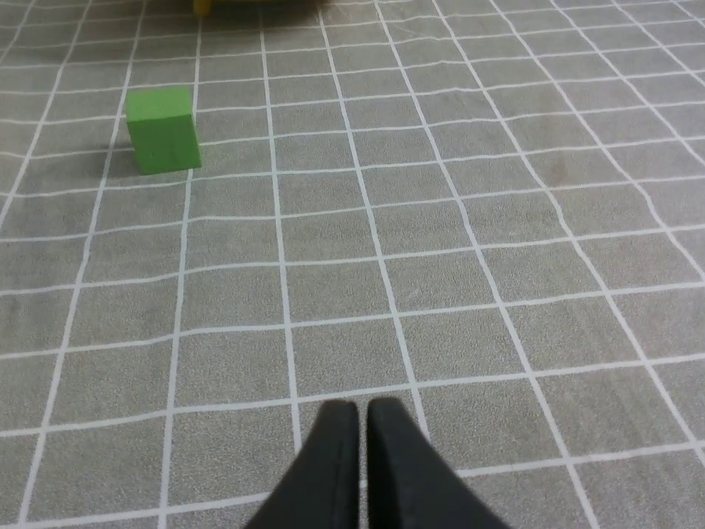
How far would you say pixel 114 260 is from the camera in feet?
1.079

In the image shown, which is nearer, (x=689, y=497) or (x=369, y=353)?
(x=689, y=497)

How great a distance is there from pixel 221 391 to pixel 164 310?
5.7 centimetres

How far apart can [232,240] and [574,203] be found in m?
0.183

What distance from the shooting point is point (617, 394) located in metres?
0.268

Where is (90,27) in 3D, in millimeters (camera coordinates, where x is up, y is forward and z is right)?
(191, 539, -212)

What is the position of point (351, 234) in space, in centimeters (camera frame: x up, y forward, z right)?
(1.5, 34.3, -0.1)

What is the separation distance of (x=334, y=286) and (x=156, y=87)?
0.237 m

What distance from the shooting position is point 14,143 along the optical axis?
408 mm

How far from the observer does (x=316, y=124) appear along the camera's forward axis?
1.398 feet

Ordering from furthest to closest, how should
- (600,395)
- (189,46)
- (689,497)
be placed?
(189,46) > (600,395) > (689,497)

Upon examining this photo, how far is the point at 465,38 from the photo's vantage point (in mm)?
517

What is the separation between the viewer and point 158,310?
303mm

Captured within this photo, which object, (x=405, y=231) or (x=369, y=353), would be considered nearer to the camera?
(x=369, y=353)

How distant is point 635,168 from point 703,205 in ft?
0.139

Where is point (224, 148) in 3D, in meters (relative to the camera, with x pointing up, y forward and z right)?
(0.071, 0.406, -0.078)

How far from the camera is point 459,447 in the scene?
24.9cm

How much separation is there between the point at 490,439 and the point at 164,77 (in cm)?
35.3

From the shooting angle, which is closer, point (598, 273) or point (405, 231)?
point (598, 273)

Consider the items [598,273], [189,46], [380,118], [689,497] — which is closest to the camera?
[689,497]

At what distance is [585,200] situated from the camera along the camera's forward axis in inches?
14.27

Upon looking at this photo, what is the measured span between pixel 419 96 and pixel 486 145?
0.070 meters

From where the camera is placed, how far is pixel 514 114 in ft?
1.425
